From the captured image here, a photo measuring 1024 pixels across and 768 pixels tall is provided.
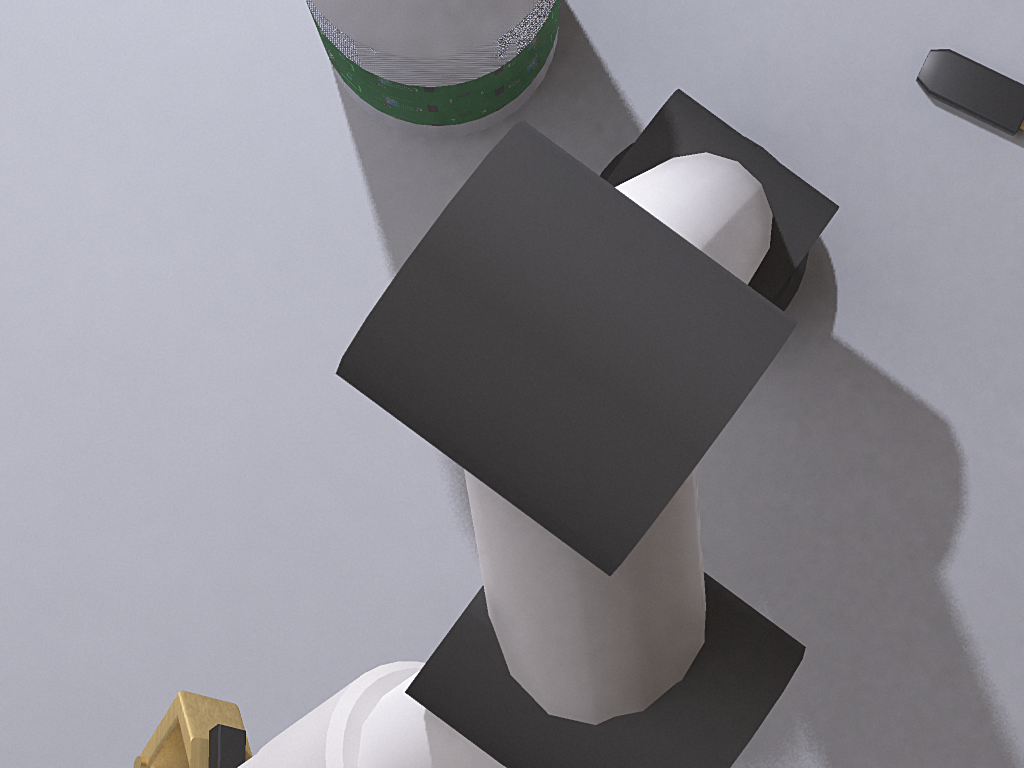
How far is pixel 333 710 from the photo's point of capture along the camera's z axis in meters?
0.929

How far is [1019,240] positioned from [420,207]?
8.77 inches

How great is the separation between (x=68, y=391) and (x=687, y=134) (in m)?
0.272

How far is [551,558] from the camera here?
794mm

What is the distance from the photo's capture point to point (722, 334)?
29.25 inches

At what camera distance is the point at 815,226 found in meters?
1.286

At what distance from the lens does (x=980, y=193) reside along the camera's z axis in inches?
55.77

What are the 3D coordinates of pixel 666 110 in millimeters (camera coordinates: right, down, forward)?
(52, -92, 1289)

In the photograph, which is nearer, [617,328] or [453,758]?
[617,328]

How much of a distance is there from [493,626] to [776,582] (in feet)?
1.860

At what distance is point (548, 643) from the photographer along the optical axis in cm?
82.7

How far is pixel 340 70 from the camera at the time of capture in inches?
52.85

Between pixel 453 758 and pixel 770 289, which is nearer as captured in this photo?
pixel 453 758

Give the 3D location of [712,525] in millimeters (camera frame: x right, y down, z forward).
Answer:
(74, 52, 1411)

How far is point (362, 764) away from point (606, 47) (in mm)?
549

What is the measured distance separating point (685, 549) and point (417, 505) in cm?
60.2

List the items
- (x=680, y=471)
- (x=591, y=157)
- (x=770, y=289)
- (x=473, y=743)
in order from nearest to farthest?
(x=680, y=471) → (x=473, y=743) → (x=770, y=289) → (x=591, y=157)

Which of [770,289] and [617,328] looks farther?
[770,289]

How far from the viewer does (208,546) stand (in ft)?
4.631

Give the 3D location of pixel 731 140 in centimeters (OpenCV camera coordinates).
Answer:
(7.5, -8.3, 129.6)

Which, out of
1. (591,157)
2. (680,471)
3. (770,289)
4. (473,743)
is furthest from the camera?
(591,157)

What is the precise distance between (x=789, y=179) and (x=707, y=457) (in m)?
0.153

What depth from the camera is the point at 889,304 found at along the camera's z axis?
1415 millimetres
